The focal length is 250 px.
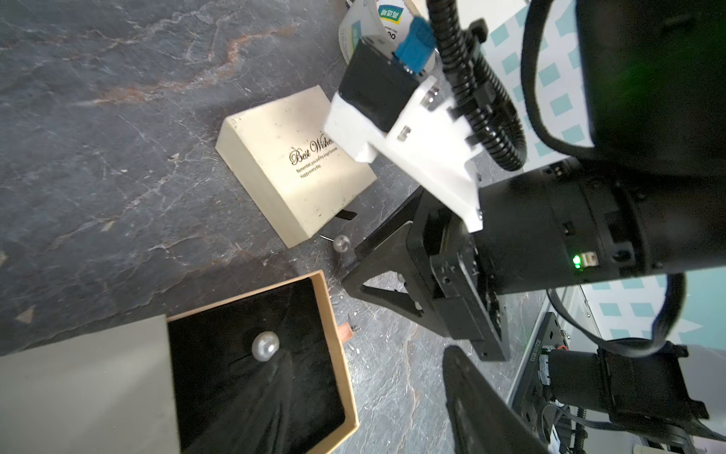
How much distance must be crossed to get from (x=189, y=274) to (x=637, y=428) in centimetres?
44.5

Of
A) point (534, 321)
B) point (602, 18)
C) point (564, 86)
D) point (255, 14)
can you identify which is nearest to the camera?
point (602, 18)

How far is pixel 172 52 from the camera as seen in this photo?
16.5cm

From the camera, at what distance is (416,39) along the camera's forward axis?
0.343 feet

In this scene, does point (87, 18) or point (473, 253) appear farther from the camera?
point (87, 18)

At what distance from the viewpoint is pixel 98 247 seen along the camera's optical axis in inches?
4.85

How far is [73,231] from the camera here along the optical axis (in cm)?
11.9

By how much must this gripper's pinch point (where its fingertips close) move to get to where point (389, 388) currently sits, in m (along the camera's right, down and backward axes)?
(0.019, 0.076, -0.109)

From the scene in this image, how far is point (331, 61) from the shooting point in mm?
255

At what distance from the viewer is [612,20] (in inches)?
2.75

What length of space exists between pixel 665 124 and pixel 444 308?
0.09 meters

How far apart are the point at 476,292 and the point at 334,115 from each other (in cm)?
9.8

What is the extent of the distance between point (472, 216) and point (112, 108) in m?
0.20

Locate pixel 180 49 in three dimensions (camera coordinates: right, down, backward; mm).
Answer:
(-124, -107, -169)

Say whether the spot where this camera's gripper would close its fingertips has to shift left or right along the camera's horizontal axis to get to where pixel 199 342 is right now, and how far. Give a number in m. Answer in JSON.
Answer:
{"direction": "left", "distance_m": 0.079}

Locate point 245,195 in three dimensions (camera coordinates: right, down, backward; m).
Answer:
(-0.082, -0.016, -0.172)

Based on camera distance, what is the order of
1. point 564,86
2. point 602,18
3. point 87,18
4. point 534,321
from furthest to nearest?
point 564,86 → point 534,321 → point 87,18 → point 602,18

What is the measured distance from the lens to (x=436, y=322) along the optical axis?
5.70 inches

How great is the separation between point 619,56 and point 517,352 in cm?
36.2

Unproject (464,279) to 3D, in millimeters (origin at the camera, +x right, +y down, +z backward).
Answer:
(40, 22, -103)

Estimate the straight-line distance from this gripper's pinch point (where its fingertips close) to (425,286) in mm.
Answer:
53

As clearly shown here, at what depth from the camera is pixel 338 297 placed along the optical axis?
0.20m

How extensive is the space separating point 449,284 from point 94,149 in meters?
0.19

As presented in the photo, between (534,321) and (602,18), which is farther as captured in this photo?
(534,321)

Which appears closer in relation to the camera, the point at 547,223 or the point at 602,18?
the point at 602,18

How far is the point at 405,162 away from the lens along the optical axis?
0.12 metres

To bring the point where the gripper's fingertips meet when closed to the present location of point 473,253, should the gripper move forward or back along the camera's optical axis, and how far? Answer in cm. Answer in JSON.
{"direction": "forward", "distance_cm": 2.4}
